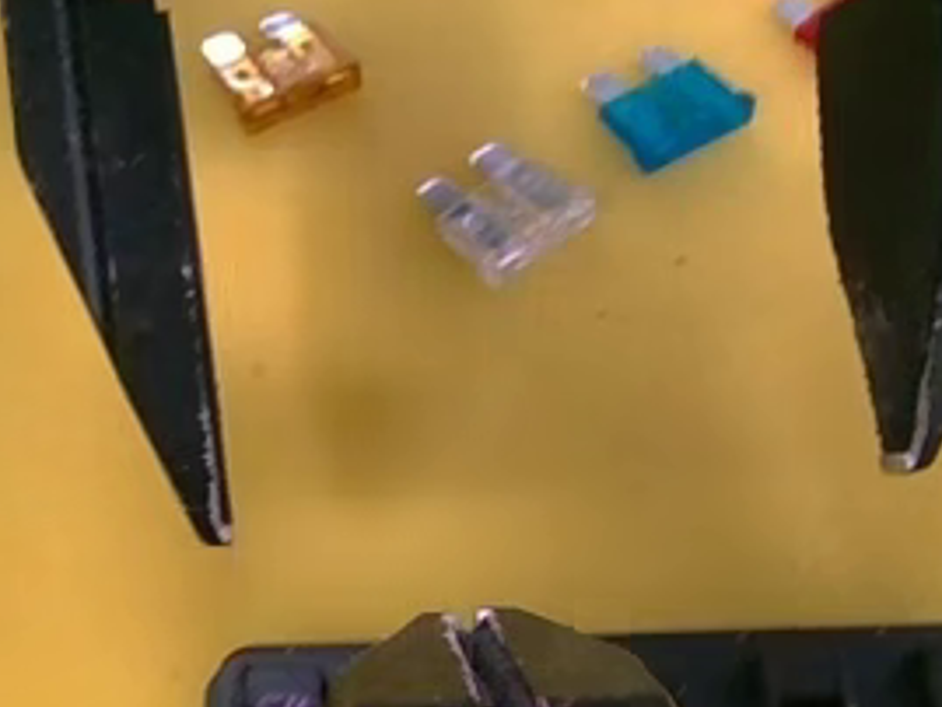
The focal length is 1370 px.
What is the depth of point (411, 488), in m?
0.17
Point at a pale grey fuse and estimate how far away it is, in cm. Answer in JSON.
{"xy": [499, 218], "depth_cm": 18.3}
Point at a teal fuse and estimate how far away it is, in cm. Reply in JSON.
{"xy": [667, 113], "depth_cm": 18.8}
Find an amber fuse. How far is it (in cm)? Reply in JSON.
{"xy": [285, 64], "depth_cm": 19.1}
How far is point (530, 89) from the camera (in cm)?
19.6
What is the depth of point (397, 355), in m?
0.17
